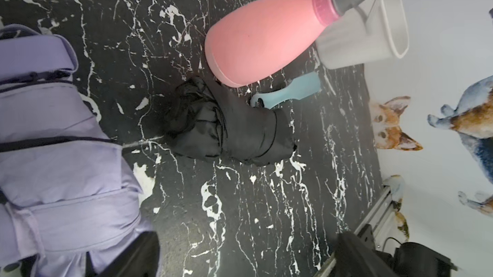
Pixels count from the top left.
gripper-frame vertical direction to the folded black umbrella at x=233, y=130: Down
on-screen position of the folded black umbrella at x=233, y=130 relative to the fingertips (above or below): Above
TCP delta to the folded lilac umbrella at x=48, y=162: Left 0.114 m, up 0.006 m, forward 0.043 m
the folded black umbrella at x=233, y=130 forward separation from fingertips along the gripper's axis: 0.124 m
